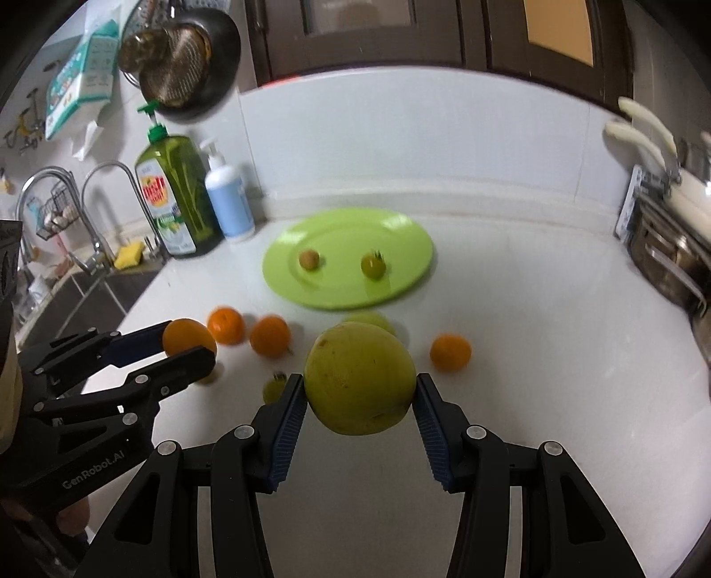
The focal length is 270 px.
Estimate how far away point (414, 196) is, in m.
0.419
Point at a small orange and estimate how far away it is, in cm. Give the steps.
Position in the image: (450, 354)
Edges: (447, 372), (453, 334)
Apparent span = √((453 - 447)² + (372 - 334)²) = 38 px
Real span ≈ 3.2 cm
Distance from the camera = focal length · real span / apparent span = 270 · 3.2 / 38 = 22.7 cm
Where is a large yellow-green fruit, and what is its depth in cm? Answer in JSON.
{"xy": [359, 374], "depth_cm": 9.9}
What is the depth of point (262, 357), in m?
0.260
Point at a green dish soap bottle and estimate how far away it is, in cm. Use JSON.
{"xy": [171, 173], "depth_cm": 31.1}
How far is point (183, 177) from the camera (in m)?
0.328
